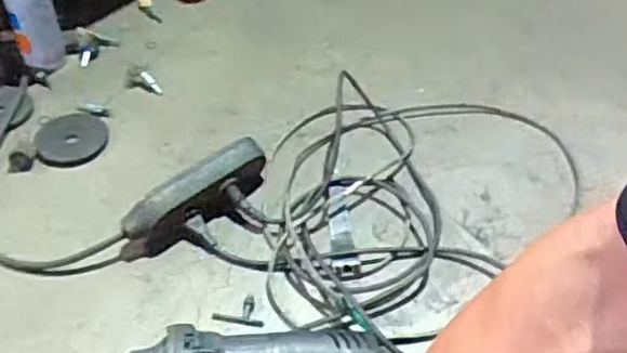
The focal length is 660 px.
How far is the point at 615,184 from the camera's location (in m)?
0.81

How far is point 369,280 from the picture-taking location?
70.3 centimetres

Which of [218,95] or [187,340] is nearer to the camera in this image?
[187,340]

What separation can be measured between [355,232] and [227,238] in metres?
0.15

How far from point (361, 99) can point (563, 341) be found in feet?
2.04

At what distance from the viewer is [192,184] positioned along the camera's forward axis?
29.12 inches

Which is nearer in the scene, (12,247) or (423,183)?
(12,247)

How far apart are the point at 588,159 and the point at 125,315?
60.2 centimetres

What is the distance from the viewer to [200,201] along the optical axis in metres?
0.74

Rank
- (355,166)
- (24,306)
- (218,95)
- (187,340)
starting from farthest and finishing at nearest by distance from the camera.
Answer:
(218,95) → (355,166) → (24,306) → (187,340)

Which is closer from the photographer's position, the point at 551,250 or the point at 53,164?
the point at 551,250

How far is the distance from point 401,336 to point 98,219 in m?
0.37

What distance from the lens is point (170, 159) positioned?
846 mm

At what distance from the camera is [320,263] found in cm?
71.9

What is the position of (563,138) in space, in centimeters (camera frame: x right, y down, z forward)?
(34.0, -5.2, 89.4)

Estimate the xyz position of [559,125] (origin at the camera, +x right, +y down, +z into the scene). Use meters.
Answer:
(0.339, -0.071, 0.907)

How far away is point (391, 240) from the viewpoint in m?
0.74

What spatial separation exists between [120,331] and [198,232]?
0.451 ft

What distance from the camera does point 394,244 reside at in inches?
29.14

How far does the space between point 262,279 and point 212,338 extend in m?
0.13

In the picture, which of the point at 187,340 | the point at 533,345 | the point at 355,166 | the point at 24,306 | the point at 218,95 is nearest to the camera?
the point at 533,345

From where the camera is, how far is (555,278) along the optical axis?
320 millimetres

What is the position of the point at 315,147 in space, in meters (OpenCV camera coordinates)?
(0.002, -0.037, 0.851)
